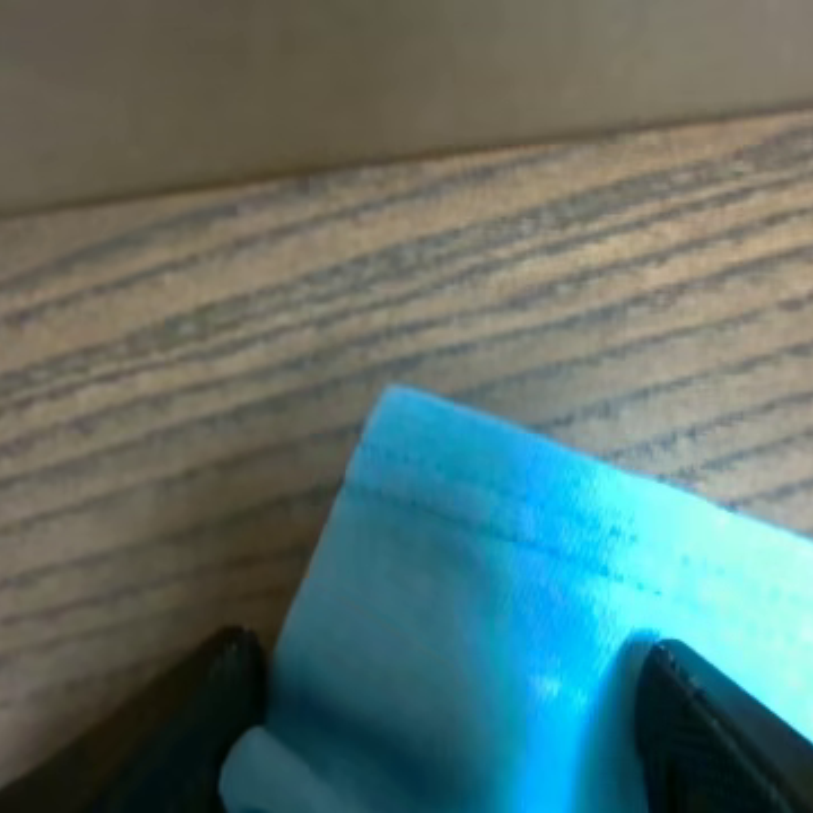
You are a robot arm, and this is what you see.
Before approaching the fabric @ (511, 565), the arm must first move 0.8 cm to the right and 1.0 cm up.
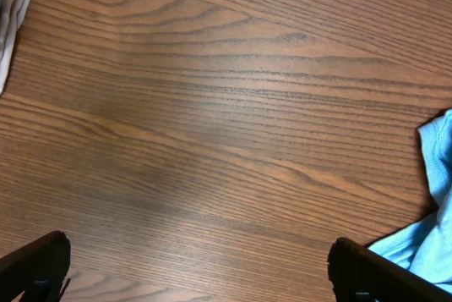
Before approaching the fabric @ (428, 248), the arm must first move 24.1 cm to the right and 14.7 cm down.
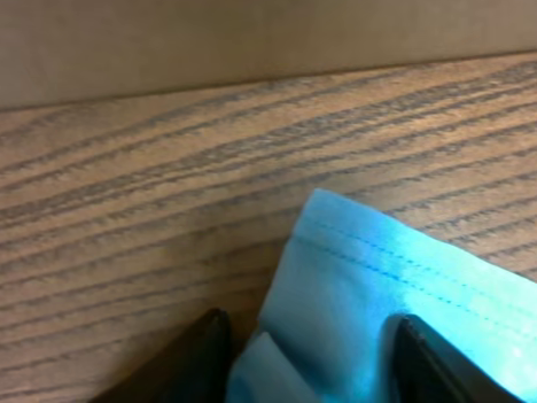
Before approaching the fabric @ (366, 271), the arm must first move 1.5 cm to the right and 0.9 cm up.
